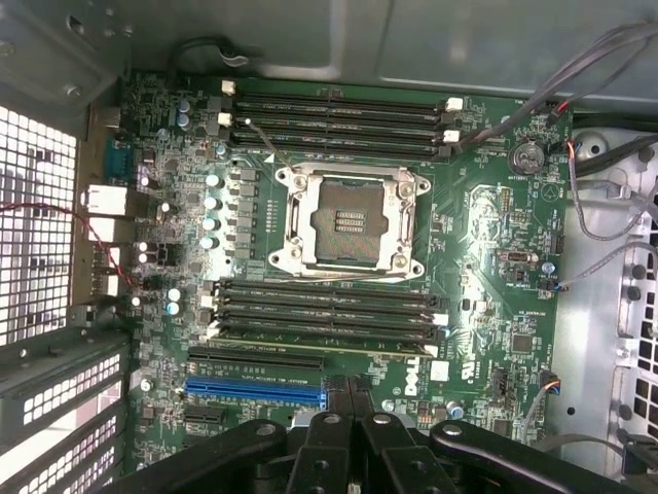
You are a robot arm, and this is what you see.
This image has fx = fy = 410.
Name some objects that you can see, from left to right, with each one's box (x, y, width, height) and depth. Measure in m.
green computer motherboard: [105, 73, 465, 399]; 0.267 m
black RAM slot: [184, 404, 42, 20]; 0.267 m
blue PCIe slot: [185, 377, 141, 31]; 0.264 m
black RAM slot: [188, 347, 136, 25]; 0.267 m
black RAM slot: [231, 138, 203, 23]; 0.268 m
black RAM slot: [233, 126, 201, 22]; 0.267 m
black RAM slot: [235, 102, 204, 26]; 0.267 m
black RAM slot: [240, 93, 200, 21]; 0.266 m
silver CPU socket: [268, 163, 163, 120]; 0.268 m
gray cable: [533, 433, 91, 24]; 0.269 m

